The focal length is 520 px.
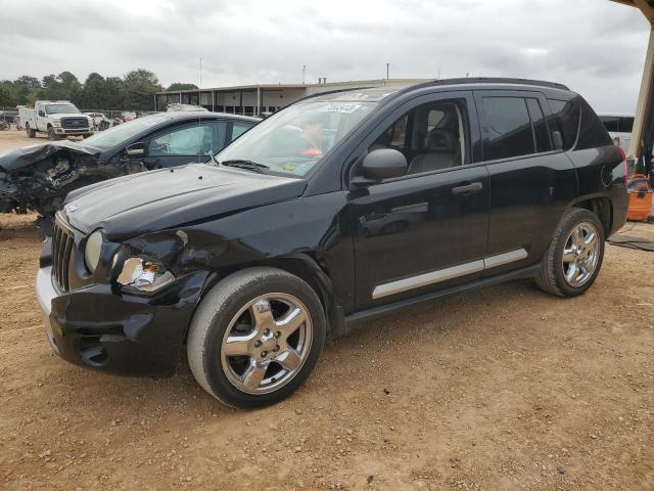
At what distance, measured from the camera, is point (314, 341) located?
2951mm

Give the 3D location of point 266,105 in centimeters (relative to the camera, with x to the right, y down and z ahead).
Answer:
(-489, -1123, 4162)

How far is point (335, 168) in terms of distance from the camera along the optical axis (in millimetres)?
3072

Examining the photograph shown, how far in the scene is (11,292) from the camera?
15.3ft

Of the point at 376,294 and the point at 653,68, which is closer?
the point at 376,294

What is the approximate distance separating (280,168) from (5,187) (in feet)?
14.7

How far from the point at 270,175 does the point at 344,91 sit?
120cm

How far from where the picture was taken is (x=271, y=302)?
2.85 metres

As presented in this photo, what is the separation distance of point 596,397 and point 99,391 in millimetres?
2915

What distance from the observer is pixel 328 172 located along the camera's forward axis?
10.0 feet

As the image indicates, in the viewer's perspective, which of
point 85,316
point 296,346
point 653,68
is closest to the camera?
point 85,316

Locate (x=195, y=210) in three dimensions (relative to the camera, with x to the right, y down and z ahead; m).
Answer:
(-0.67, -0.18, 2.64)

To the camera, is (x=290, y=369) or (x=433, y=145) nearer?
(x=290, y=369)

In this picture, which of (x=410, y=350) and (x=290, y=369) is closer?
(x=290, y=369)

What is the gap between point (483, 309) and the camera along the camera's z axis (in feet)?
14.3

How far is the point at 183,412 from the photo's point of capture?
9.36 feet

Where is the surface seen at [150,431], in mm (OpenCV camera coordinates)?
(-916, 964, 2688)

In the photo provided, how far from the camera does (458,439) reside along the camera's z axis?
2648mm

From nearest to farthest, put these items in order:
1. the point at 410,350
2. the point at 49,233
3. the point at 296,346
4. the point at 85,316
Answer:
the point at 85,316 → the point at 296,346 → the point at 410,350 → the point at 49,233

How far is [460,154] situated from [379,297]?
122cm

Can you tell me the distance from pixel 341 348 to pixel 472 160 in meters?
1.62

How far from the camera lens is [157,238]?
2518 millimetres

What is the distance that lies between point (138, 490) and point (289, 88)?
1456 inches
